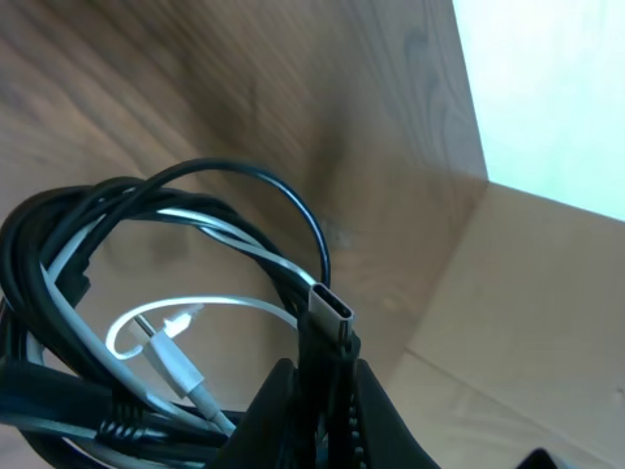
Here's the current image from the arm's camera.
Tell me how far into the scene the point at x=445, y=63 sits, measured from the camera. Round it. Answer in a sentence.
The camera is separated from the point at x=445, y=63 by 53 centimeters.
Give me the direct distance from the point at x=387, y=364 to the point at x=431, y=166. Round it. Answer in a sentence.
The distance of the point at x=387, y=364 from the point at x=431, y=166 is about 41 centimeters.
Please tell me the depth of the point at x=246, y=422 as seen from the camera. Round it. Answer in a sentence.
The image puts the point at x=246, y=422 at a depth of 7 centimeters.
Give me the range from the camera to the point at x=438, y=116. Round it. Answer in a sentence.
Seen from the camera, the point at x=438, y=116 lies at a depth of 58 centimeters.
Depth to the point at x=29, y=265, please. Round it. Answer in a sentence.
The estimated depth of the point at x=29, y=265 from the camera is 11 centimeters.
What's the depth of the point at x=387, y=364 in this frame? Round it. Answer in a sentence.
The range from the camera to the point at x=387, y=364 is 83 centimeters.
